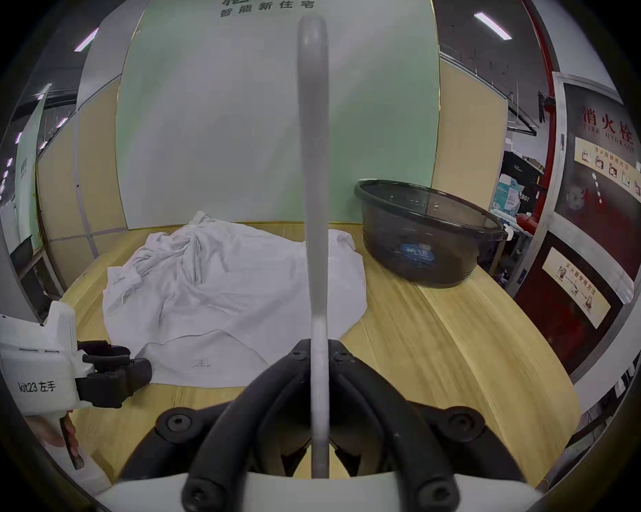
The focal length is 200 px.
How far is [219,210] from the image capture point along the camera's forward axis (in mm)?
563

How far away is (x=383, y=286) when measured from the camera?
362 mm

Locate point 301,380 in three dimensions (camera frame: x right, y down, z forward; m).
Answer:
(-0.008, 0.053, 0.073)

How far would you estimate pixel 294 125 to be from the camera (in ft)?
1.526

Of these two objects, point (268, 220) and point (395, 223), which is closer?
point (395, 223)

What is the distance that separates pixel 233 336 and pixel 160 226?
0.603 meters

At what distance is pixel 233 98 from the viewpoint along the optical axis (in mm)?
404

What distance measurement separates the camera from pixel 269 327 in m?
0.260

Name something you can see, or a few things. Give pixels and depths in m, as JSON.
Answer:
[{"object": "basin", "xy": [426, 231], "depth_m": 0.290}, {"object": "garment", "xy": [221, 291], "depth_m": 0.311}]

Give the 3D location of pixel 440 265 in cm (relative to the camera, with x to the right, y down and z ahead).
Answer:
(22.4, 1.7, 32.5)

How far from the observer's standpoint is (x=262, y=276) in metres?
0.357

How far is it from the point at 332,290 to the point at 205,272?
255 millimetres

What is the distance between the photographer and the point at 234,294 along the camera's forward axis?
0.309 metres

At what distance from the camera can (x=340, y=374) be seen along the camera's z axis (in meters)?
0.075

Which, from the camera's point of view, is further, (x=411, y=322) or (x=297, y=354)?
(x=411, y=322)

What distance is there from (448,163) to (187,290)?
0.848 meters

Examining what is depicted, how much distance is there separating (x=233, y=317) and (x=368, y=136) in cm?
56.1

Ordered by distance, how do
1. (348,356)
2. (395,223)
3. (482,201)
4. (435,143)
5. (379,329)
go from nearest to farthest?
(348,356) → (379,329) → (395,223) → (435,143) → (482,201)
